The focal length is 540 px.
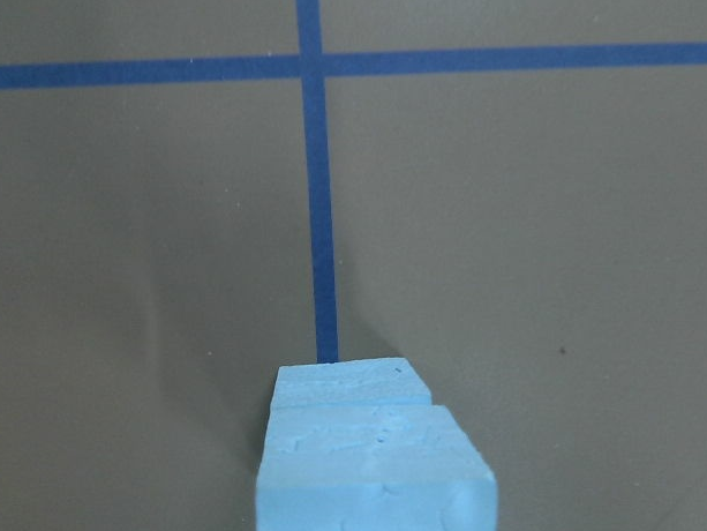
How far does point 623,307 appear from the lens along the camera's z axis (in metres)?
0.25

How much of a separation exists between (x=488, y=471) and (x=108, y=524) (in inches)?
7.53

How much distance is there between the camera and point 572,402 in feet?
0.83

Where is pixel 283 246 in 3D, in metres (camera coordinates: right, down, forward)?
(-0.031, -0.008, 0.237)

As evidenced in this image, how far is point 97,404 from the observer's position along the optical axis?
0.772 feet

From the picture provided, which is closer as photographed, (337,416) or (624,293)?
(337,416)

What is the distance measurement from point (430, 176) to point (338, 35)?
0.07 metres

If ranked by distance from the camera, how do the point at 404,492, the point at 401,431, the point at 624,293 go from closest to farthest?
the point at 404,492 < the point at 401,431 < the point at 624,293

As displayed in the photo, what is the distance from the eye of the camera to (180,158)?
0.23 metres

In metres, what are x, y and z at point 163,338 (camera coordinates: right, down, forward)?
(-0.084, 0.032, 0.236)

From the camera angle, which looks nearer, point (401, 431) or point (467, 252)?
point (401, 431)

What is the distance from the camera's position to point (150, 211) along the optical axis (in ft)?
0.76

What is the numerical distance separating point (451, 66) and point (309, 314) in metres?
0.13

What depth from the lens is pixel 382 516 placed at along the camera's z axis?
127mm

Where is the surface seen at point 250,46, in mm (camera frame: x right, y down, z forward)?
(-44, -93, 229)

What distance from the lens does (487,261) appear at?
245mm

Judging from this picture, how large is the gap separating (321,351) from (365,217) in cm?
6.4

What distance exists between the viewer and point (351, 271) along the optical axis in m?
0.24

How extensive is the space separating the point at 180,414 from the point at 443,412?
130 mm

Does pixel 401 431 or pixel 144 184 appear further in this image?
pixel 144 184

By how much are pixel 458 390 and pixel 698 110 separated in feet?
0.56

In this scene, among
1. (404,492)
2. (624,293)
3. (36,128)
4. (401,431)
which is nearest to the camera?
(404,492)

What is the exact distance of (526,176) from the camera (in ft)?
0.80
